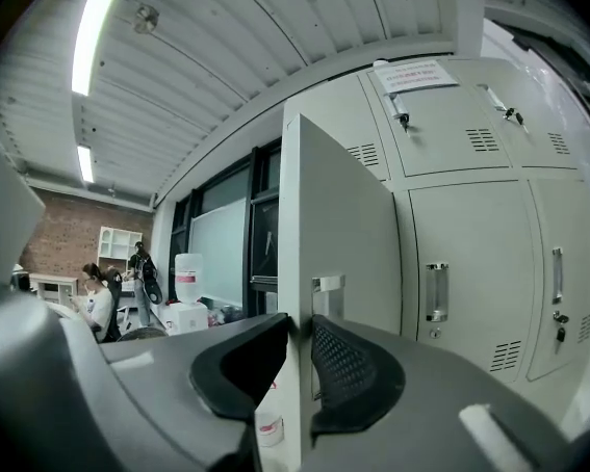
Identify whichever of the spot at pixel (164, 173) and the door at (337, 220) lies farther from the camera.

The spot at pixel (164, 173)

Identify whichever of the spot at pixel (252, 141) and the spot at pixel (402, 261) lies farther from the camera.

The spot at pixel (252, 141)

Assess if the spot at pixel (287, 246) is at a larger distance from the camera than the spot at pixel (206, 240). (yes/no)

No

